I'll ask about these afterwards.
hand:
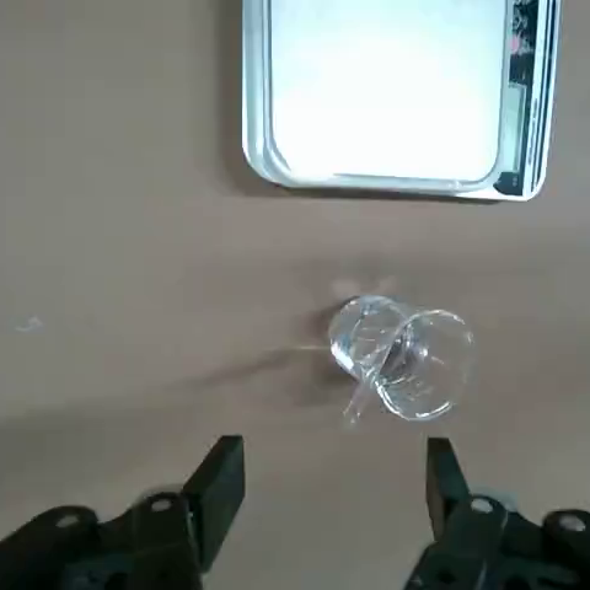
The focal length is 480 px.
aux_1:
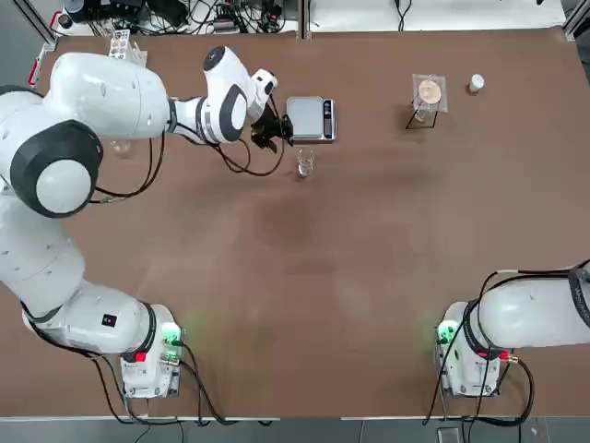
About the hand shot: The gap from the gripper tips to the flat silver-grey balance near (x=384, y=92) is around 184 mm.
